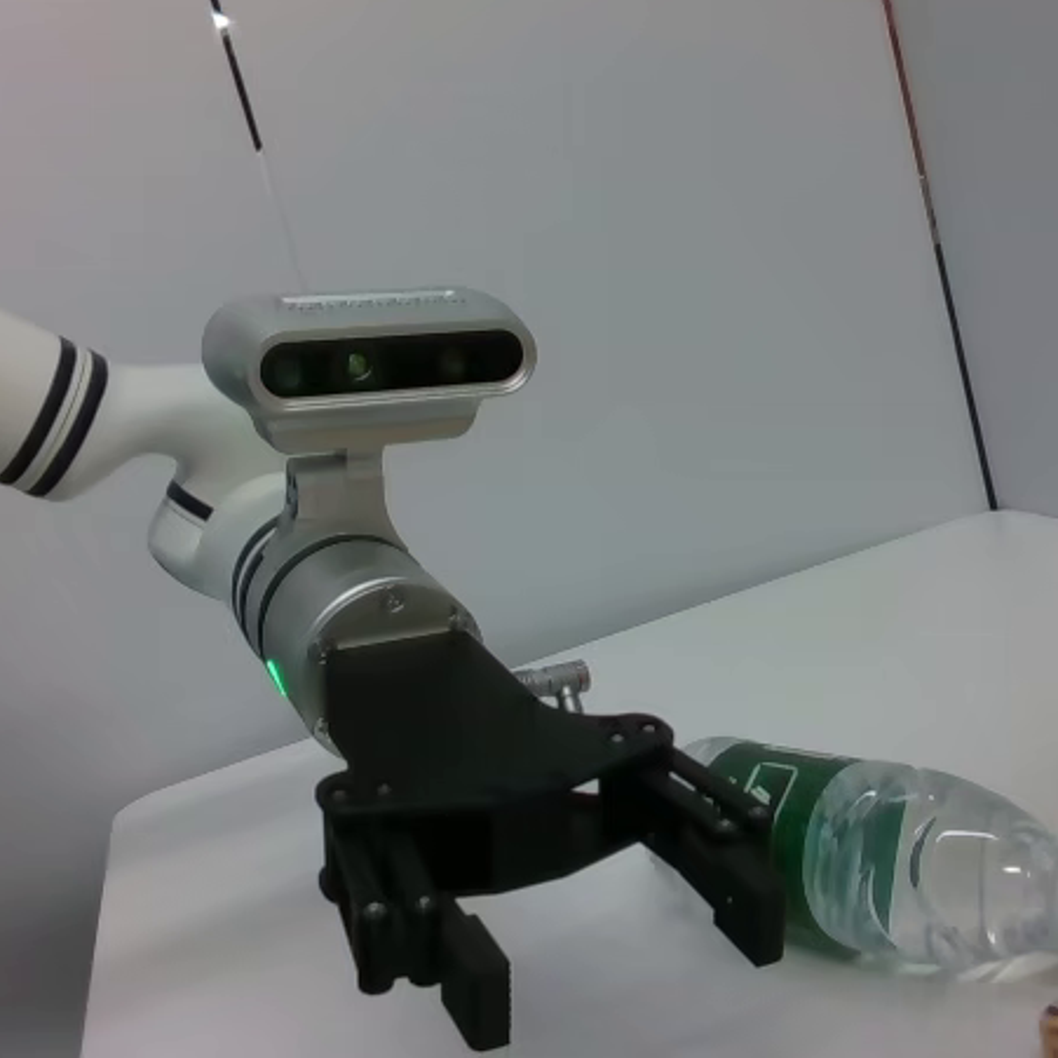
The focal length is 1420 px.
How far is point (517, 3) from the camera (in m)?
0.85
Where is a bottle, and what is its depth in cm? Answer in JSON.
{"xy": [906, 864], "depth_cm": 42.6}
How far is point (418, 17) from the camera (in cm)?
83.7
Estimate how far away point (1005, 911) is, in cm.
40.9
